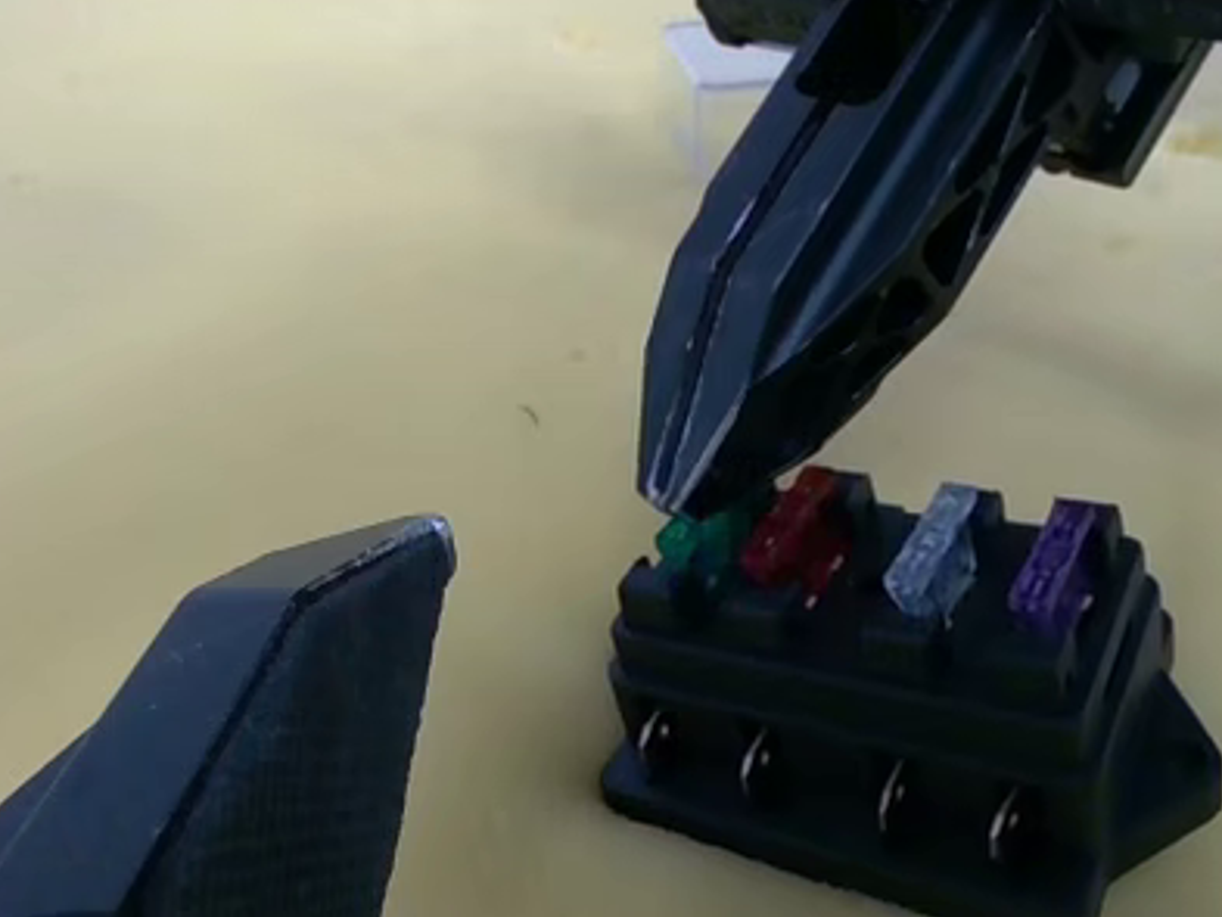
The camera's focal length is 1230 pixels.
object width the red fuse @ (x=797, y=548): 0.011 m
